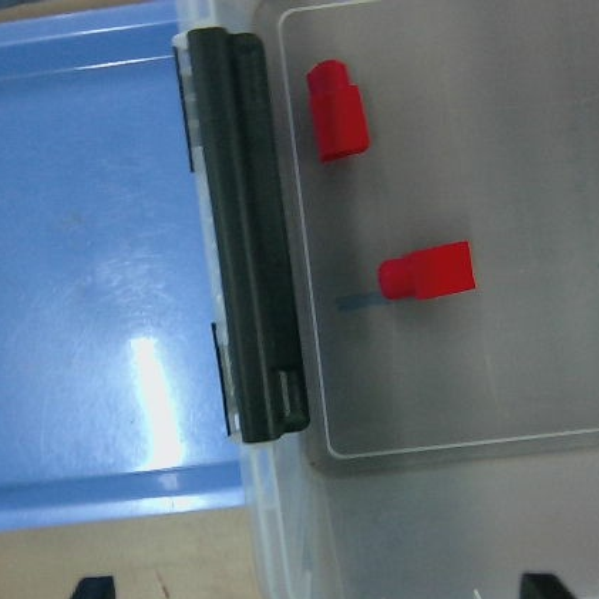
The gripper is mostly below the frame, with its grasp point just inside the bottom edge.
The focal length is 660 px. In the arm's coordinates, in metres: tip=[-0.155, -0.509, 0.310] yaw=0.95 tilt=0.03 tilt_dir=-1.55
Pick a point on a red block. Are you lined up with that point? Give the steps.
Red block: pixel (440, 271)
Spot straight below the gripper: (306, 427)
Offset right in the image ≈ 0.088 m
Offset up in the image ≈ 0.069 m
Image right, in the arm's axes = (cos(yaw), sin(yaw)) = (cos(0.95), sin(0.95)) = (0.582, 0.813)
Image up, in the arm's axes = (-sin(yaw), cos(yaw)) = (-0.813, 0.582)
Move = offset right × image right + offset up × image up = 0.088 × (0.582, 0.813) + 0.069 × (-0.813, 0.582) = (-0.005, 0.112) m
New position = tip + move = (-0.155, -0.509) + (-0.005, 0.112) = (-0.160, -0.397) m
Length of the move = √((-0.005)² + 0.112²) = 0.112 m
Lined up (within 0.02 m)? 0.112 ≥ 0.02, so no
